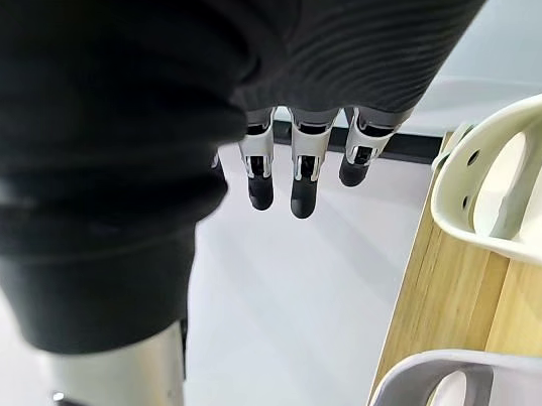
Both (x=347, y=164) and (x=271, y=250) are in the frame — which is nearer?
(x=347, y=164)

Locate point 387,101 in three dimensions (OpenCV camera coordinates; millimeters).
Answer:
(30, -26, 80)

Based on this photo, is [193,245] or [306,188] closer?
[193,245]

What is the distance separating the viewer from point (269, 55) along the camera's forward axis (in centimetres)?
5.8

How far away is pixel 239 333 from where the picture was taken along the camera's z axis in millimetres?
399

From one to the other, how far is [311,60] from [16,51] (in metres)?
0.05

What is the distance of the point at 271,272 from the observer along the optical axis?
1.304 ft

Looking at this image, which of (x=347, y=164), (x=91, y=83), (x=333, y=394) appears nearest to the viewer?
(x=91, y=83)

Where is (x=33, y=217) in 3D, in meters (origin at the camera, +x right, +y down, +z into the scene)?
(-0.033, 0.002, 0.044)

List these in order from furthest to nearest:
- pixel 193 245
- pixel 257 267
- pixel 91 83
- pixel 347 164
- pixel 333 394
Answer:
1. pixel 257 267
2. pixel 333 394
3. pixel 347 164
4. pixel 193 245
5. pixel 91 83

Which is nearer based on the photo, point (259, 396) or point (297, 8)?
point (297, 8)

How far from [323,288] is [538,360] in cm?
26.3

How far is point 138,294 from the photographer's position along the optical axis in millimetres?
53

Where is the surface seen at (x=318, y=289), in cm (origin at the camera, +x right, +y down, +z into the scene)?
(5.8, 10.7, 36.9)

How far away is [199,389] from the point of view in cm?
40.7

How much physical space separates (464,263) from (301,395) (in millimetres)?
243

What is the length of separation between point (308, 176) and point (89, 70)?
127 mm

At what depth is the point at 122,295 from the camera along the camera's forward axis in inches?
2.02

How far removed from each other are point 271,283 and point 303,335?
3.02 inches

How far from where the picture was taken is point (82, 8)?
0.04 m

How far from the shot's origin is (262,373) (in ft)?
1.24

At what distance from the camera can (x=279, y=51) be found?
5.8 cm

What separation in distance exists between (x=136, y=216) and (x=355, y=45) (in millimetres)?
50
